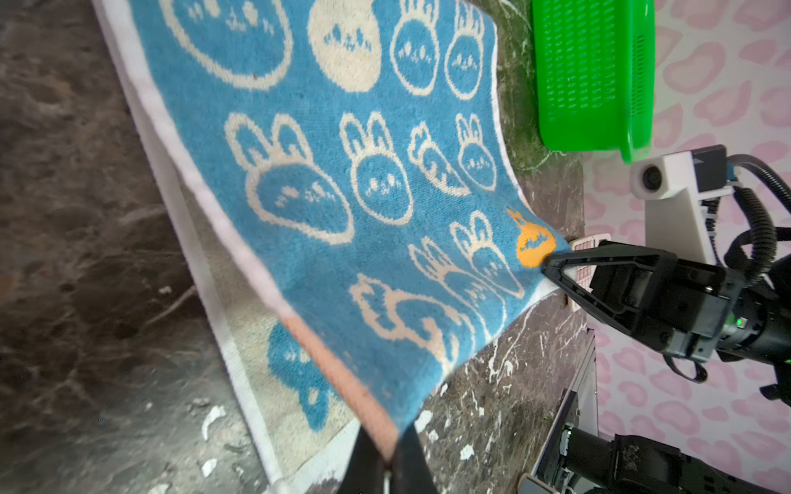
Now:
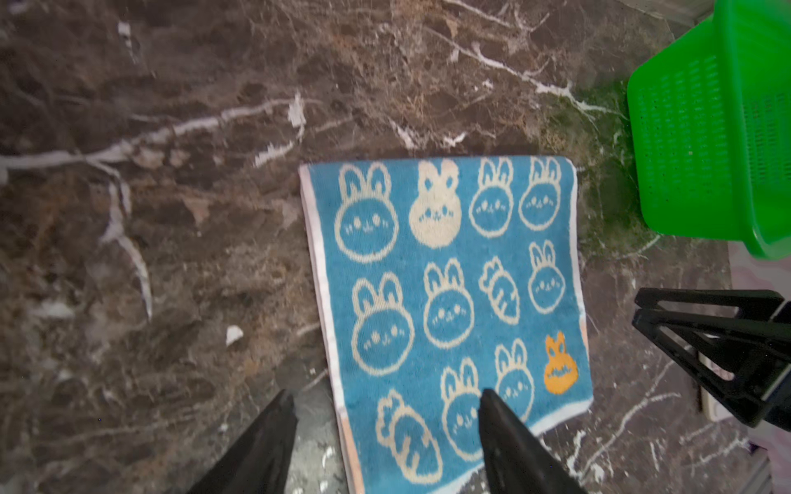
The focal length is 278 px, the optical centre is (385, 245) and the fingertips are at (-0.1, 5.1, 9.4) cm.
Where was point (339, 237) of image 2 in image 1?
[174, 21]
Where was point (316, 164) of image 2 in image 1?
out of view
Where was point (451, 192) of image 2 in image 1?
[367, 6]
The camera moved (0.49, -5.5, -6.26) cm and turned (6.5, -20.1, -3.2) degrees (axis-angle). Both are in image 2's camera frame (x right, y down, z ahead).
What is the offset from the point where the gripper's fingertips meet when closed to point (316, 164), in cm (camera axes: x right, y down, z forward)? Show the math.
Same point in image 1: out of view, so can't triangulate
Depth ≈ 18.5 cm
Right of the camera ≈ -4.5 cm
Down from the camera ≈ -5.1 cm
Offset = (right, down, depth) - fingertips = (-4.5, -5.1, 18.5) - (-0.1, 5.1, 9.4) = (-4.4, -10.2, 9.1) cm
If I closed now, would that point be between the fingertips? no
